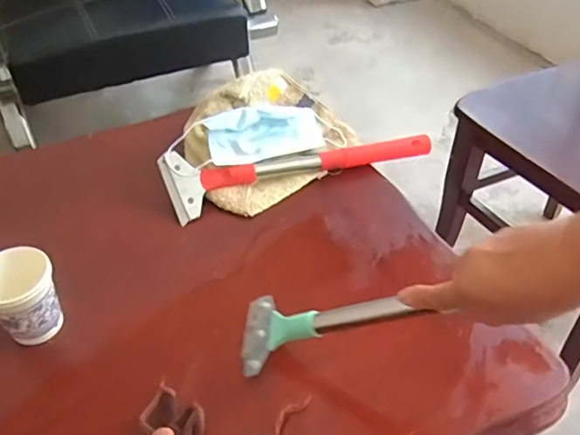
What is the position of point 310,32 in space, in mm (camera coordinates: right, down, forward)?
(82, -734, 2129)

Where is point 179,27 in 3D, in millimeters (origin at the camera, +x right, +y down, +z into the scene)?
(-248, -427, 1204)

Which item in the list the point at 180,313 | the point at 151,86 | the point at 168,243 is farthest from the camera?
the point at 151,86

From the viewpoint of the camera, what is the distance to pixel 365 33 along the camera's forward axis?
208.6 cm

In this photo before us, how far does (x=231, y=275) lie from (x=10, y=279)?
0.763 feet

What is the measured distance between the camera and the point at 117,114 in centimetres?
168.7

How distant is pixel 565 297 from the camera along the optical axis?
358mm

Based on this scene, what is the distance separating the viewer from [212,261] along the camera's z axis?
651 millimetres

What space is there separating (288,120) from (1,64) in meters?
0.73

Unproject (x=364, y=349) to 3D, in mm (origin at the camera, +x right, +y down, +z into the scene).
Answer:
(86, 152, 614)

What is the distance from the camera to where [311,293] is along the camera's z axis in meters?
0.62

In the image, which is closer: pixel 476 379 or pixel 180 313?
pixel 476 379

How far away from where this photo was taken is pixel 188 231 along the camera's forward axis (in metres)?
0.69

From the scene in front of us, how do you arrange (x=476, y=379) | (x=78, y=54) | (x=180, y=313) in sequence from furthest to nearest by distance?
1. (x=78, y=54)
2. (x=180, y=313)
3. (x=476, y=379)

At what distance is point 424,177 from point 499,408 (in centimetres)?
106.4

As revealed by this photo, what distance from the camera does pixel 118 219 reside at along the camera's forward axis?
2.300 feet

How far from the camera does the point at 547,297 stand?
1.196 ft

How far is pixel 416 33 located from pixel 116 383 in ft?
6.23

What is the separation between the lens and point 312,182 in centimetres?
76.5

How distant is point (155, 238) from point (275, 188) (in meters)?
0.18

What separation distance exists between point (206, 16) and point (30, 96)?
429mm

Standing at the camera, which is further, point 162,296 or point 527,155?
point 527,155
